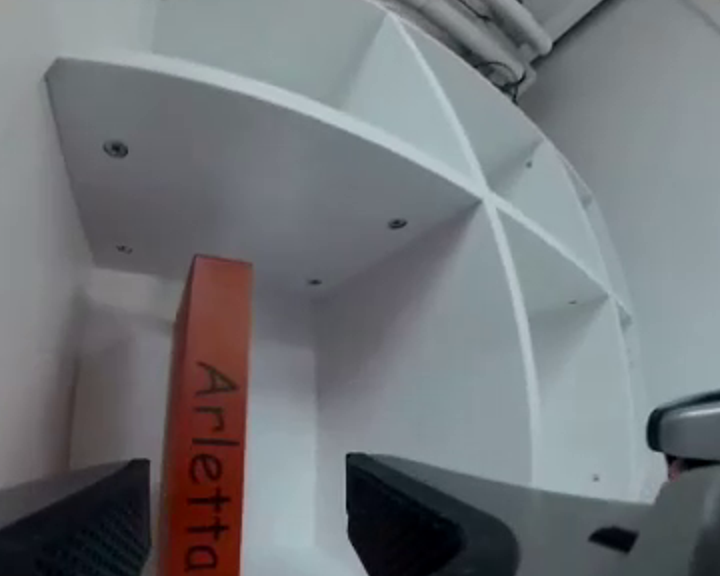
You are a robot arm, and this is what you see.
[request] 0.1 m: is the surface at x=123, y=447 farther than that from the camera?
[reply] Yep.
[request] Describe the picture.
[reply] A gripper's dark-tipped fingers are in front of a white shelf compartment holding an upright orange-red book-like object with "Arletta" handwritten on it.
[request] How far away does the surface at x=95, y=295 sit from the point where this was shot in metres?
[reply] 0.207 m.
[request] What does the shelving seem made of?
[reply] White-coated wood or board
[request] What's the z-distance of the orange-red book located at x=209, y=469 from the camera in metres?
[reply] 0.107 m.
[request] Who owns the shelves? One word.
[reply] Unknown
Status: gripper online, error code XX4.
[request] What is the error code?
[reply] The error code is XX4.
[request] Estimate how far from the lens the surface at x=41, y=281 is. Measure in metres.
[reply] 0.103 m.
